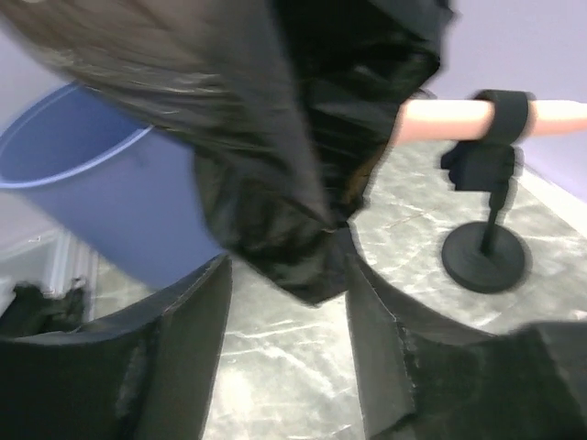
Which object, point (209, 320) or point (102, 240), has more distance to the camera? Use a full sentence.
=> Looking at point (209, 320) and point (102, 240), the one further back is point (102, 240).
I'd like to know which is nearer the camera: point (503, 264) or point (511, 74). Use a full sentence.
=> Of the two, point (503, 264) and point (511, 74), the one nearest the camera is point (503, 264).
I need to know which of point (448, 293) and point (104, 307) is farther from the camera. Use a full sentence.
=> Of the pair point (448, 293) and point (104, 307), the one farther out is point (104, 307).
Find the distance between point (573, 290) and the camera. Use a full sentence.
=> The z-distance from the camera to point (573, 290) is 0.436 m.
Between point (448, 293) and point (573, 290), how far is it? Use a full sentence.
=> From point (573, 290) to point (448, 293) it is 0.145 m.
